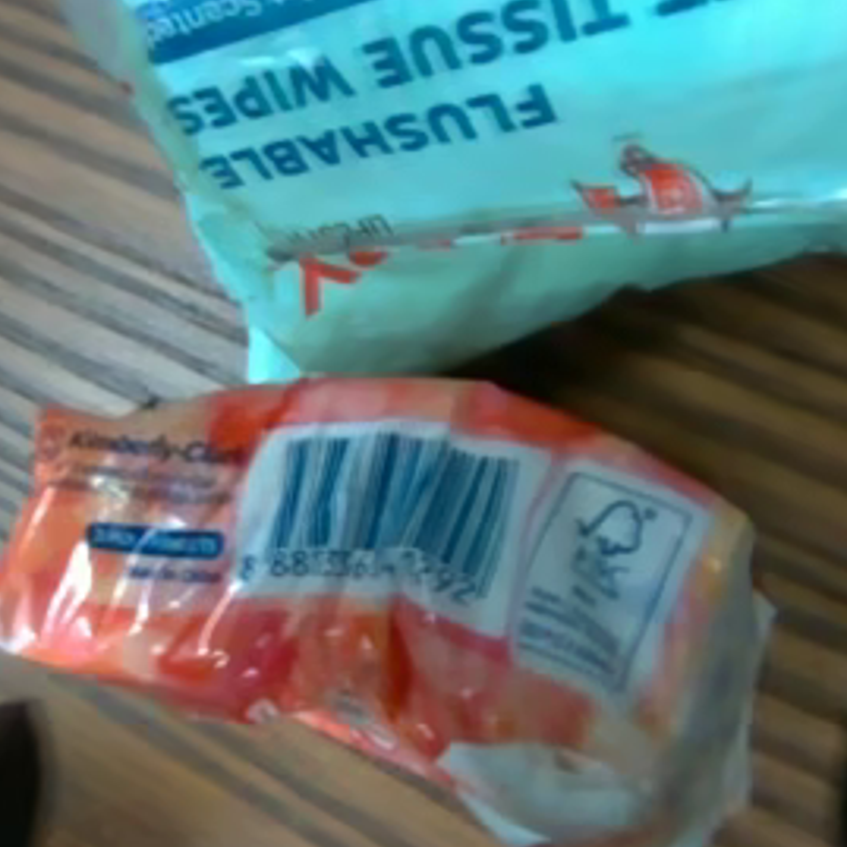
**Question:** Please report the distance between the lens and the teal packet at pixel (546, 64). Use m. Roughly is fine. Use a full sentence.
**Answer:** Relative to the camera, the teal packet at pixel (546, 64) sits at a depth of 0.07 m.

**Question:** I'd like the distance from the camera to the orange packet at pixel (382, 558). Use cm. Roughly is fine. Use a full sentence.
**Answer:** From the lens, the orange packet at pixel (382, 558) is about 9 cm away.

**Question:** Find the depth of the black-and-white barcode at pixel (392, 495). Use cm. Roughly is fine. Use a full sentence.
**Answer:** The black-and-white barcode at pixel (392, 495) has a depth from the camera of 9 cm.

